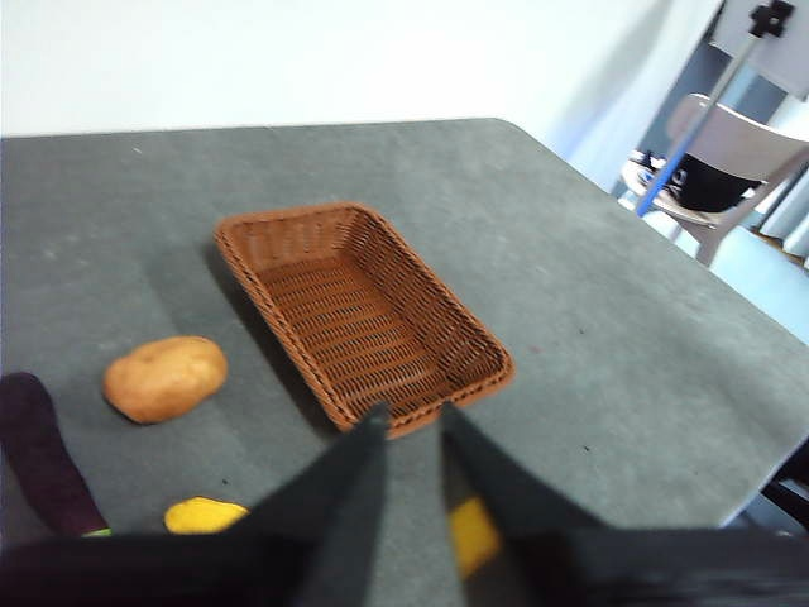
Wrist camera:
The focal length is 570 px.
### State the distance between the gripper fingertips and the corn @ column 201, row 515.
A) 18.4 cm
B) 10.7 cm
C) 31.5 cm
C) 31.5 cm

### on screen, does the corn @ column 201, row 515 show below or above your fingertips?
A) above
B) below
B) below

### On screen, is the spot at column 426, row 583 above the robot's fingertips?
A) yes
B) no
B) no

